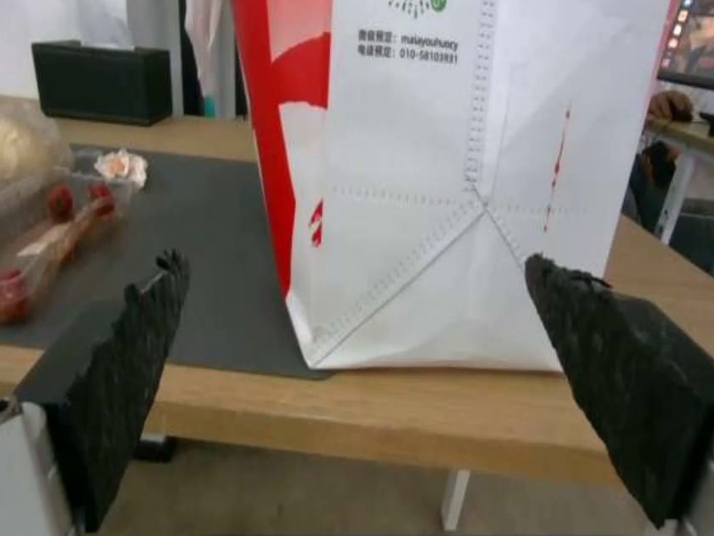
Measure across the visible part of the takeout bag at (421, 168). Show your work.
Actual size ≈ 23.9 cm
Edges: (260, 168), (629, 168)
Apparent size = 629 - 260 = 369 px
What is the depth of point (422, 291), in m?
0.265
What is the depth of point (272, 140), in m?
0.274
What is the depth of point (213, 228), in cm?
44.5
